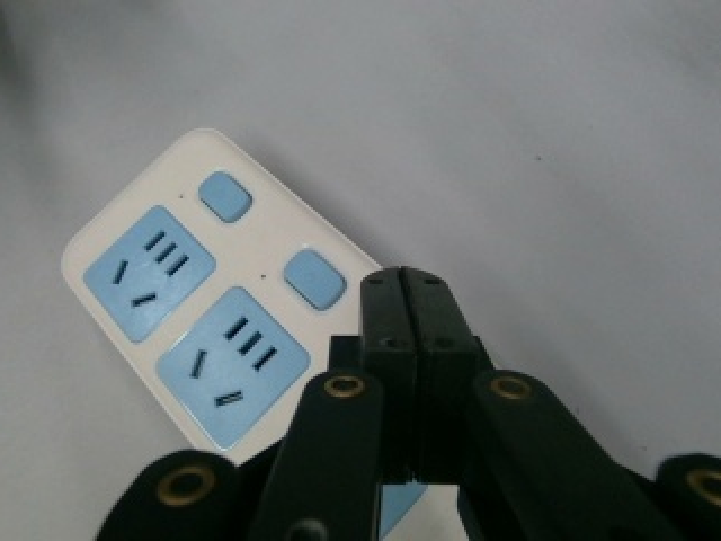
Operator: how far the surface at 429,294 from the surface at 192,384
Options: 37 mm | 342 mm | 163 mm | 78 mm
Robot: 78 mm
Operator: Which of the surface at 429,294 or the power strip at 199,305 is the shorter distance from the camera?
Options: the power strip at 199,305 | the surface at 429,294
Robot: the surface at 429,294
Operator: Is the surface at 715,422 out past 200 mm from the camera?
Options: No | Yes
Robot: No
